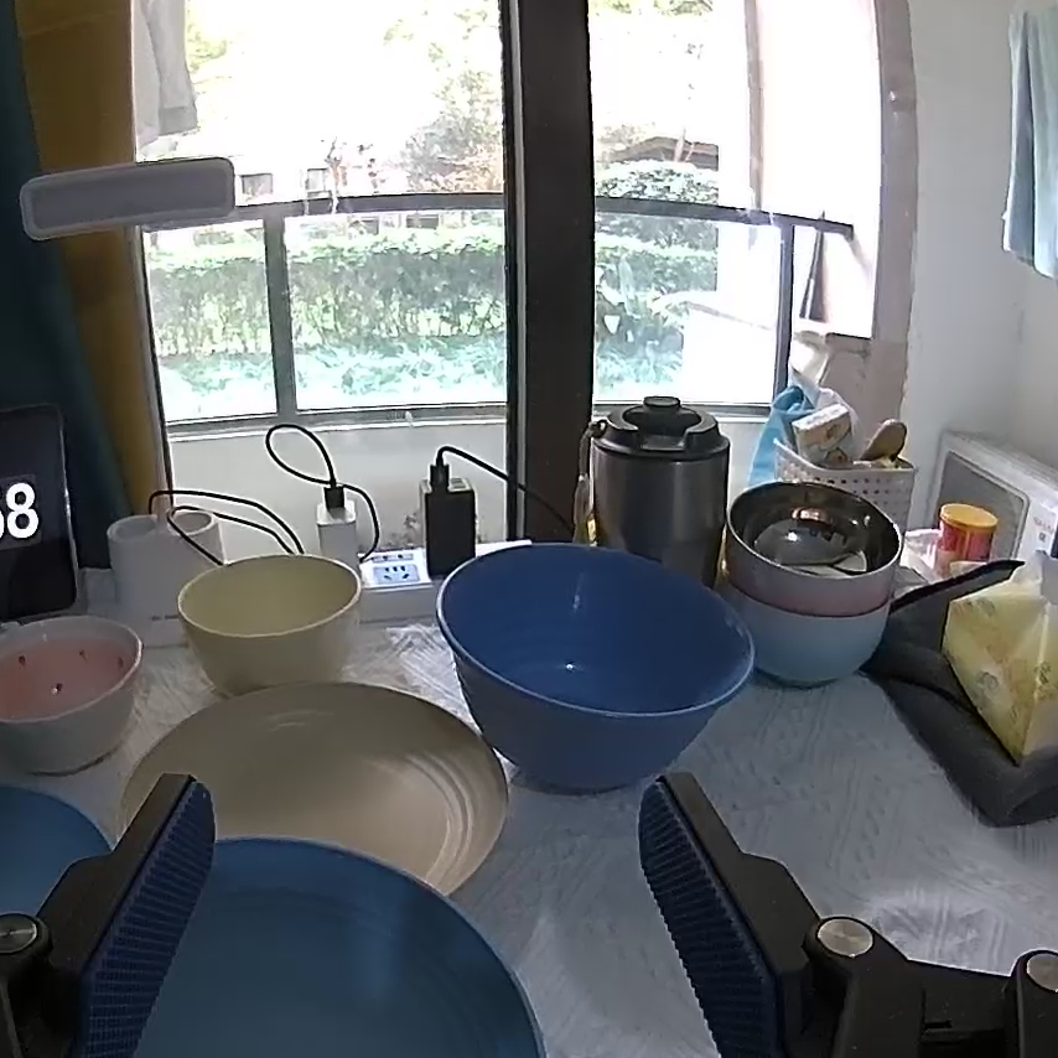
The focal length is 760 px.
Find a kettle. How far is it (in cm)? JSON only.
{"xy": [660, 496], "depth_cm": 43.8}
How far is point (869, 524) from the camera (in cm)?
44.5
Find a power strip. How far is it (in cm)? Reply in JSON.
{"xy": [398, 575], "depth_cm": 59.2}
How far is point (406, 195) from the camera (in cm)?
189.0
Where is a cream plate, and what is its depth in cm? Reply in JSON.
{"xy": [326, 773], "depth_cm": 41.3}
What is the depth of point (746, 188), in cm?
196.3
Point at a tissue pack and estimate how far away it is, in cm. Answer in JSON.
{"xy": [1038, 669], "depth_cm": 32.3}
